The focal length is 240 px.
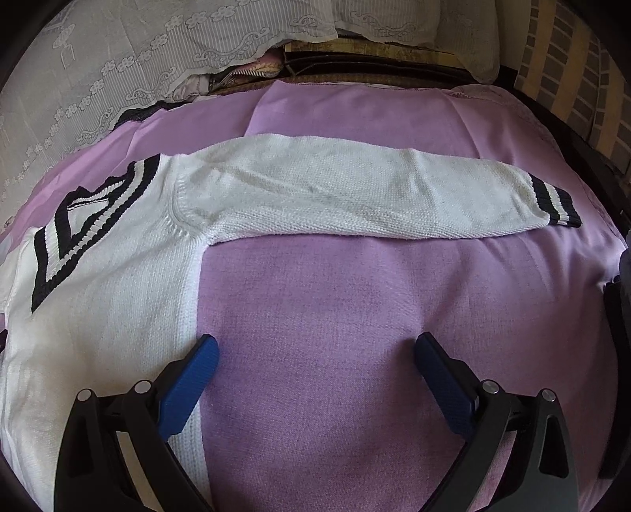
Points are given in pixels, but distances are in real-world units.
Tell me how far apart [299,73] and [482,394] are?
588 millimetres

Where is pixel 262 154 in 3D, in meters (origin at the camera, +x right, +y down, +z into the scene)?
(-0.050, -0.101, 0.198)

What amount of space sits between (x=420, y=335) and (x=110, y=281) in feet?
0.606

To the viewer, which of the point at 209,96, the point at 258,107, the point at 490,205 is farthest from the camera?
the point at 209,96

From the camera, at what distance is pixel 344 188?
0.170 m

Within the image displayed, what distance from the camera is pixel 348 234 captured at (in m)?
0.144

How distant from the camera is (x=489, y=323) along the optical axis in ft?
0.337

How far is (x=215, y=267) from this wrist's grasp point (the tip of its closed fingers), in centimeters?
7.0

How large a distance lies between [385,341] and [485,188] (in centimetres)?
17.6

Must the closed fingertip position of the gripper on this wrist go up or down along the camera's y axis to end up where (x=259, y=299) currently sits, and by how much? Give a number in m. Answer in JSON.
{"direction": "up", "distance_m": 0.020}

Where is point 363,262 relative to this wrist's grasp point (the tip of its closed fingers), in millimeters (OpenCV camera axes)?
(24, -39, 2)

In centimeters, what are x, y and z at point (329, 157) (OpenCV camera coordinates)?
(1.0, -9.5, 19.4)

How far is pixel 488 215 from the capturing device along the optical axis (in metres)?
0.155

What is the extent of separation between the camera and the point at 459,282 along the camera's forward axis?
0.399ft

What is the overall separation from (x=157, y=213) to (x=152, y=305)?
0.092 m

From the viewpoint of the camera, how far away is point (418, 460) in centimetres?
6.8

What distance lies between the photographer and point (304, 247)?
5.44 inches

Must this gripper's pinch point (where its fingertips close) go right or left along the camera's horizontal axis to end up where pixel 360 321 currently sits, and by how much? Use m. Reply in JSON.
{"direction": "right", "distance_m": 0.019}

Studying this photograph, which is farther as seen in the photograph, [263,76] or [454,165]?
[263,76]

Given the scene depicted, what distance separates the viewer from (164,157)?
214 mm

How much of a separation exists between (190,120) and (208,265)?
28.7 cm

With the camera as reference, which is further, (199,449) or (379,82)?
(379,82)

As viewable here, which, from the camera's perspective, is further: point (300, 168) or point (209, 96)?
point (209, 96)

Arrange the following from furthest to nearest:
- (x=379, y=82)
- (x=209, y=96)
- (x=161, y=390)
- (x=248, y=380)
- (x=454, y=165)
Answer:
(x=379, y=82) → (x=209, y=96) → (x=454, y=165) → (x=248, y=380) → (x=161, y=390)

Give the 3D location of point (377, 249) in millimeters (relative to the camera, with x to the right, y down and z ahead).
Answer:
(34, -10, 138)

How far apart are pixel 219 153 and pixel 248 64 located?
0.366 meters

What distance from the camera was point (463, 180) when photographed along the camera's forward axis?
179 mm
